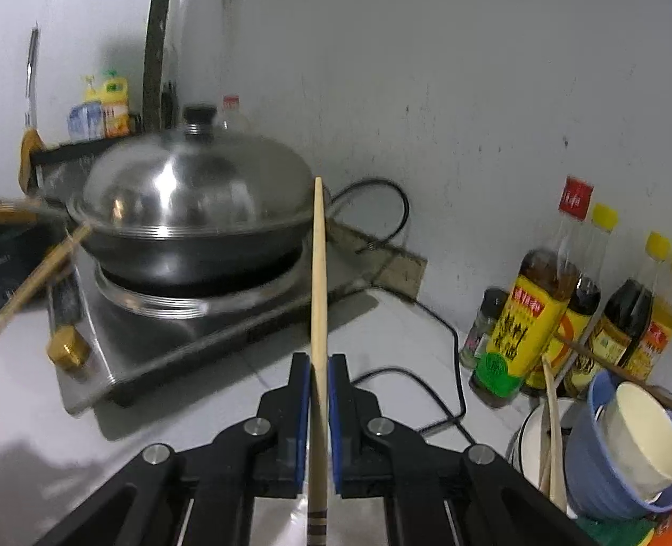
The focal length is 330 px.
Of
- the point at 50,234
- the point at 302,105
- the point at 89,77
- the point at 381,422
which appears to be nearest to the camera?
the point at 381,422

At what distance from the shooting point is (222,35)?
63.1 centimetres

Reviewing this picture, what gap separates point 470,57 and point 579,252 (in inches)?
11.20

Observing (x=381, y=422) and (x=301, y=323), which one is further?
(x=301, y=323)

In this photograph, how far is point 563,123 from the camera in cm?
29.5

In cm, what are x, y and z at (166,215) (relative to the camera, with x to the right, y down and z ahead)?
(-14.8, -5.1, 25.5)

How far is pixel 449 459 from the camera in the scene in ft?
0.236

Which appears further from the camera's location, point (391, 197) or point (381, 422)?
point (391, 197)

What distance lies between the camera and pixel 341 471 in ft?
0.225

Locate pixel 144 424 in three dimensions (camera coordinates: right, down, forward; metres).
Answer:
(-0.184, 0.149, 0.254)

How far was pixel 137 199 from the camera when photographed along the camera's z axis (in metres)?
0.253

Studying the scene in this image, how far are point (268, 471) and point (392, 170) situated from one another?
0.473 meters

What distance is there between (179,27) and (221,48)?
32.3 cm

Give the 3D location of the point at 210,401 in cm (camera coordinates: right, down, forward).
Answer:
(-12.7, 13.2, 29.8)

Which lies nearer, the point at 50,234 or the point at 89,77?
the point at 50,234

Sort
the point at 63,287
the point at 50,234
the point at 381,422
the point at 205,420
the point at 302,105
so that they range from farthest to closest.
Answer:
the point at 302,105 > the point at 50,234 > the point at 63,287 > the point at 205,420 > the point at 381,422

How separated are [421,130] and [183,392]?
45.3 cm

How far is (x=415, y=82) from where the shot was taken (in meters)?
0.404

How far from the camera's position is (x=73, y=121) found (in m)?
0.636

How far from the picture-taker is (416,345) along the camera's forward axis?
16.69 inches

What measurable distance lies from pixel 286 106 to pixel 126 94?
1.972 ft

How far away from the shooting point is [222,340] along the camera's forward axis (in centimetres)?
27.9

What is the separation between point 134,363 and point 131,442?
3.49 inches
